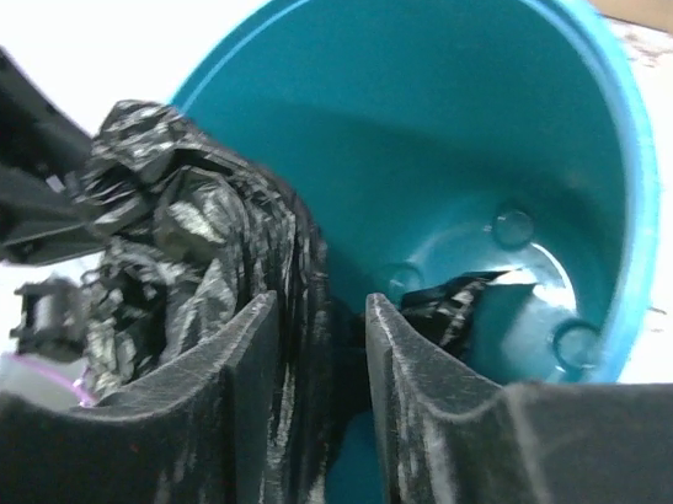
> which one is more distant the point at (7,114) or the point at (538,177)
The point at (538,177)
> whats closer to the camera the point at (147,387) or the point at (559,32)
The point at (147,387)
> Which one's nearer, the point at (358,103) or the point at (207,194)?
The point at (207,194)
> What's the distance from my viewpoint to the point at (294,69) in inches?
About 10.5 inches
> The point at (559,32) from the point at (358,103), distance in inches?
About 5.9 inches
